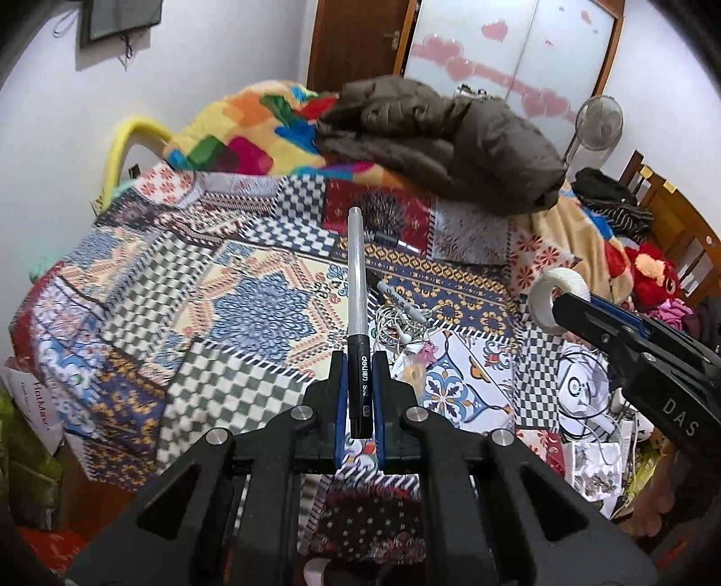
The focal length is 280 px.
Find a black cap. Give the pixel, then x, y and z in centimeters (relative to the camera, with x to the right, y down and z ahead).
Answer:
(360, 383), at (0.0, 3.8, 10.9)

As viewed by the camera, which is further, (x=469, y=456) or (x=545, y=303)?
(x=545, y=303)

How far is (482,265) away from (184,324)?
0.49 metres

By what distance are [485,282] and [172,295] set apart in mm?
469

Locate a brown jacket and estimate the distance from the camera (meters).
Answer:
(442, 140), 0.422 meters

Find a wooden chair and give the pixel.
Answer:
(667, 212)

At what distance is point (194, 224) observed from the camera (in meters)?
0.40

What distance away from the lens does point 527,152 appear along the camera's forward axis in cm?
32.2

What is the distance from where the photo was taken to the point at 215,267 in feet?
1.18

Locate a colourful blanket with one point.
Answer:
(253, 140)

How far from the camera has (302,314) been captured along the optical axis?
12.98 inches

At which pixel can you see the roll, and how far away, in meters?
[540,302], 0.130 meters

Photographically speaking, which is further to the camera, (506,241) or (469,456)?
(506,241)

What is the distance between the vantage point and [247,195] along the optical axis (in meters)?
0.53

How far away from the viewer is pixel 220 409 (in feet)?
0.79

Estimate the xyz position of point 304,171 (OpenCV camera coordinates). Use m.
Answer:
(-0.113, -0.237, 0.512)

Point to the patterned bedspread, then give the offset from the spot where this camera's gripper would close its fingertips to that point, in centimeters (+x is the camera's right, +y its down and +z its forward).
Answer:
(253,311), offset (-13.2, -0.9, 19.0)

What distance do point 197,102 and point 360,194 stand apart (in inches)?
55.18

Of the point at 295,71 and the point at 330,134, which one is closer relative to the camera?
the point at 330,134

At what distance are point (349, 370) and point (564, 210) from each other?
671 millimetres

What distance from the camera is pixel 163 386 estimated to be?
0.782ft

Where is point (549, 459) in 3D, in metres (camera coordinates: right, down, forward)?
(0.296, 0.266, 0.298)

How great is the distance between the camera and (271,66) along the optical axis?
1590 millimetres
